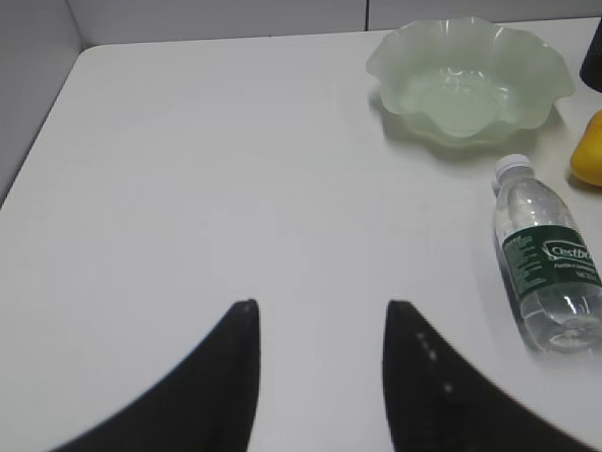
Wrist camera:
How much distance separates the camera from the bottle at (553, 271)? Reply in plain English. Measured from the camera, the bottle at (553, 271) is 36.0 cm away.
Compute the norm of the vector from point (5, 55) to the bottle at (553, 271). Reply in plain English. Straight-line distance, point (5, 55) to the bottle at (553, 271): 55.0 cm.
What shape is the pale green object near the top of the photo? a round bowl with a wavy rim
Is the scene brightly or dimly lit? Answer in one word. Brightly
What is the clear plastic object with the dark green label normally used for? It is used to hold water or another drink.
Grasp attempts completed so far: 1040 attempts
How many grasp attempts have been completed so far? 1040 attempts
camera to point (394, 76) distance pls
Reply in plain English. Measured from the camera, point (394, 76) is 57.5 cm away.
